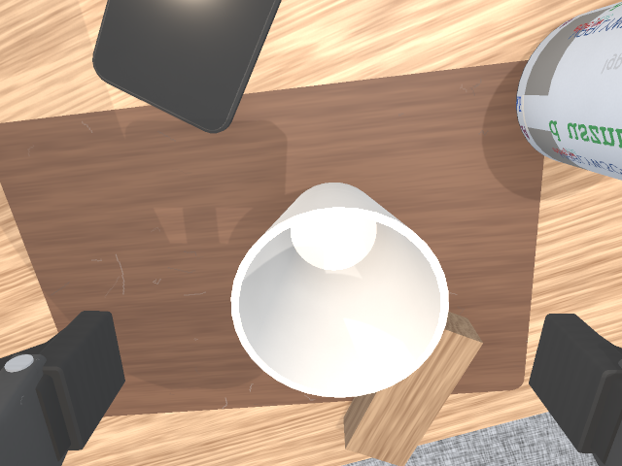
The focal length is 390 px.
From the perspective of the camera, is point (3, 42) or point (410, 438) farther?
point (410, 438)

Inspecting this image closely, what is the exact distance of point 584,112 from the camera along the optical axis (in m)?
0.15

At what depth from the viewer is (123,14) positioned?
0.19 metres

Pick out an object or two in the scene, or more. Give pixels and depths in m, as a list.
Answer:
- cup [339, 296]: 0.215 m
- block [411, 400]: 0.243 m

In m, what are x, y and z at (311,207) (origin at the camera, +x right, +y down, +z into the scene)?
(0.000, -0.009, 0.141)

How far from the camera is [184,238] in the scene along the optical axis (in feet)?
0.78

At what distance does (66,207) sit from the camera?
23.4 cm

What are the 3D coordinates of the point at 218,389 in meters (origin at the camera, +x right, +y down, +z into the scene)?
(-0.066, 0.112, 0.278)

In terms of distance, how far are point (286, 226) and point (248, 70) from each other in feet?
0.34

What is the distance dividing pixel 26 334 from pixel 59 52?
18.7cm

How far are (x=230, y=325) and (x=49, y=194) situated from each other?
0.445 ft

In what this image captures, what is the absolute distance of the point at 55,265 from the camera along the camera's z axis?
24.8 cm

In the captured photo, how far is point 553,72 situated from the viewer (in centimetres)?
17.0

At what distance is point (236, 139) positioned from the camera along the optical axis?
0.22 metres

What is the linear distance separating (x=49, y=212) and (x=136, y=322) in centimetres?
8.7

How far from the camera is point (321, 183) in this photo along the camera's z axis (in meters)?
0.23

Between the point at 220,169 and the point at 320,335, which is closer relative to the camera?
the point at 320,335

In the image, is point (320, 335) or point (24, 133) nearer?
point (320, 335)
